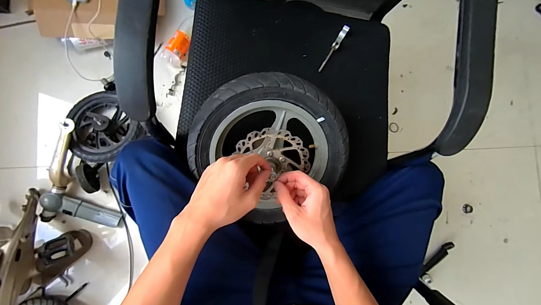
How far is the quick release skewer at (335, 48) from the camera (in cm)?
54.6
